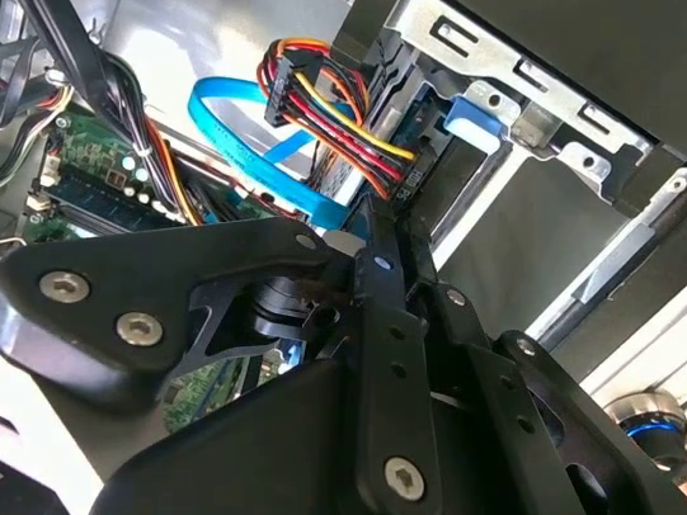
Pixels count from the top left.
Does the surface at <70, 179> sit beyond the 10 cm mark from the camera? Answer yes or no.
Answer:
Yes
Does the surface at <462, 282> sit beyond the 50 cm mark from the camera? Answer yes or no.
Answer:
No
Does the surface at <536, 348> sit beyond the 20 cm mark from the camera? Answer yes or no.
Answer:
No
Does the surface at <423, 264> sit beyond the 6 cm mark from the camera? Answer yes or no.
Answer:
Yes
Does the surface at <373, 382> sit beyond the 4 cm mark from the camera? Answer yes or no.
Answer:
Yes
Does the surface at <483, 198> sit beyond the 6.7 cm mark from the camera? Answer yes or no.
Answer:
Yes
